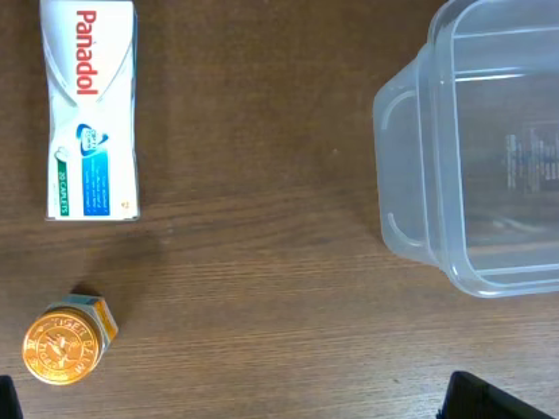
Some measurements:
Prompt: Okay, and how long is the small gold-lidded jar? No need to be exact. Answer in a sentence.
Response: It comes to about 55 mm.

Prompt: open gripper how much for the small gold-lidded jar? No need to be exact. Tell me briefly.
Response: Maybe 38 mm.

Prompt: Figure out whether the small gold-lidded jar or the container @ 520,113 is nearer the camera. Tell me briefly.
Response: Should be the small gold-lidded jar.

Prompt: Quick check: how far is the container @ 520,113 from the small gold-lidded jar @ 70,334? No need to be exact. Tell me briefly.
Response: Best guess: 314 mm.

